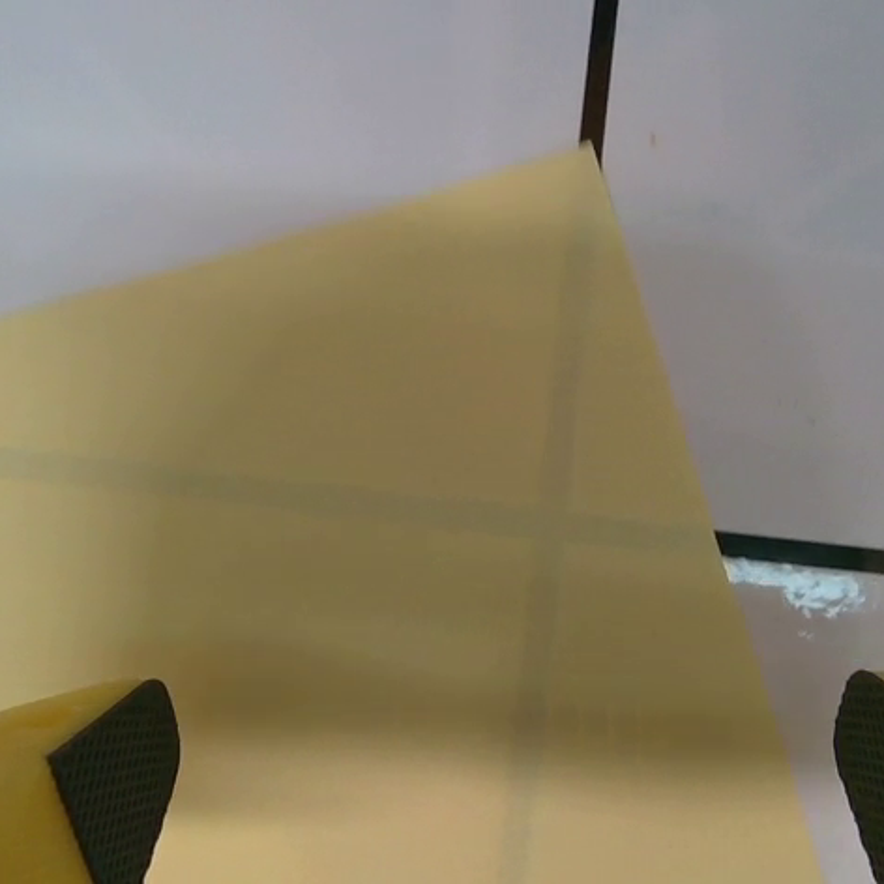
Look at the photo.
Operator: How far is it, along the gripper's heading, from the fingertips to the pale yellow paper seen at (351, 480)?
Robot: 1.2in
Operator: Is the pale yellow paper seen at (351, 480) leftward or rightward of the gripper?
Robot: left
